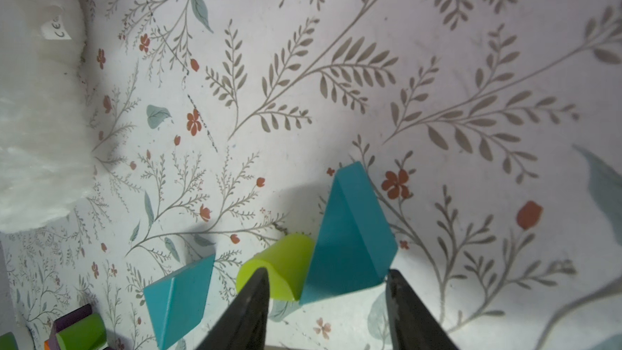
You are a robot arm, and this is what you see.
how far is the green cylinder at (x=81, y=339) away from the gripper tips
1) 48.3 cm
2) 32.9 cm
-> 2)
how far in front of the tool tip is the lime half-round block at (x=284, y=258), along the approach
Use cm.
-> 1.5 cm.
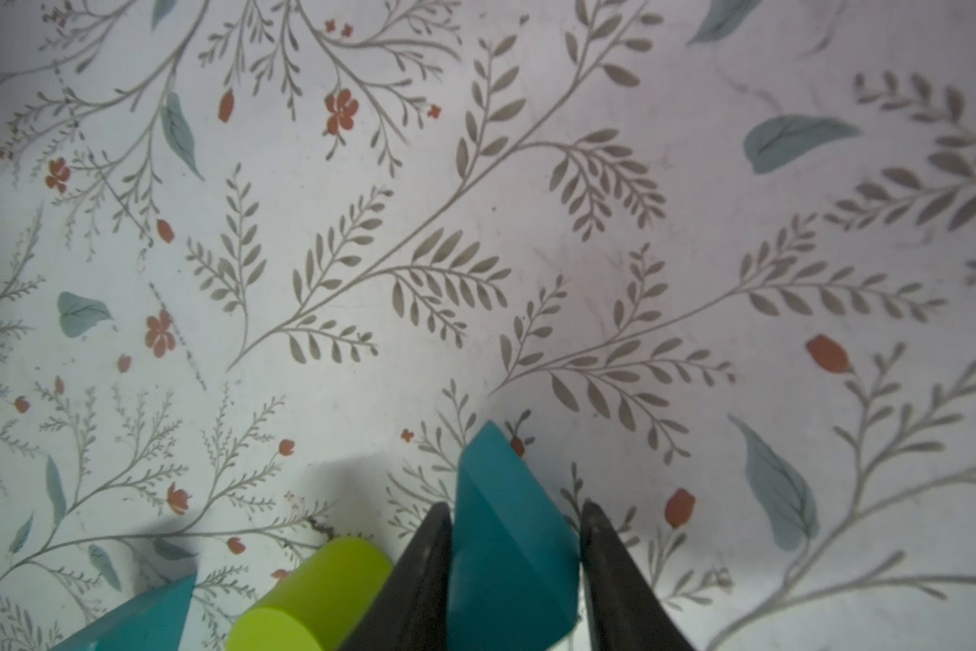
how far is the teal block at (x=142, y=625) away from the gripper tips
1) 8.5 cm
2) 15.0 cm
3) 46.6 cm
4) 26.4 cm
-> 2)
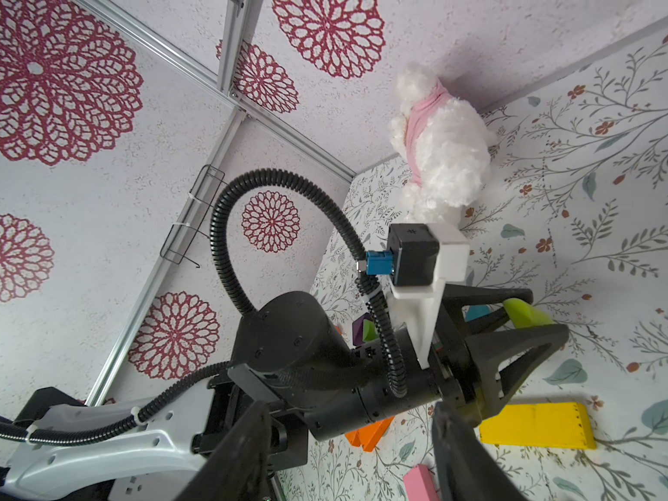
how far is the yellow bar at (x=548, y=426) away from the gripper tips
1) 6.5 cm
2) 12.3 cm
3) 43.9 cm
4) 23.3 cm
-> 4)
